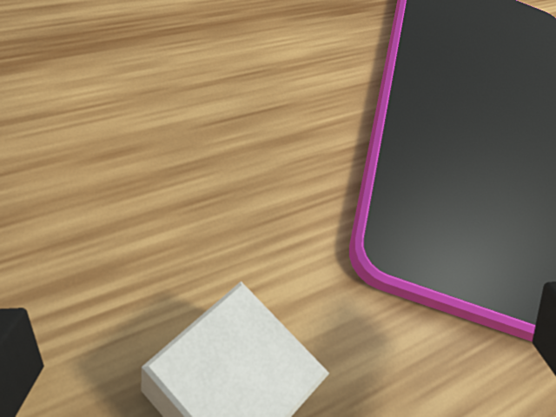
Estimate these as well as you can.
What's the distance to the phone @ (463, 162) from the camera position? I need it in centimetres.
Roughly 17.0 centimeters from the viewpoint.
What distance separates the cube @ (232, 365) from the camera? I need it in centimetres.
Approximately 10.1 centimeters.
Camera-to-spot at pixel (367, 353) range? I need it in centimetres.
Roughly 13.8 centimeters from the viewpoint.
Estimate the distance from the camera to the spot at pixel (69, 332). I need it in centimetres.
Close to 12.3 centimeters.
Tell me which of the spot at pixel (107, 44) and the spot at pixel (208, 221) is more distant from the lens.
The spot at pixel (107, 44) is further away.
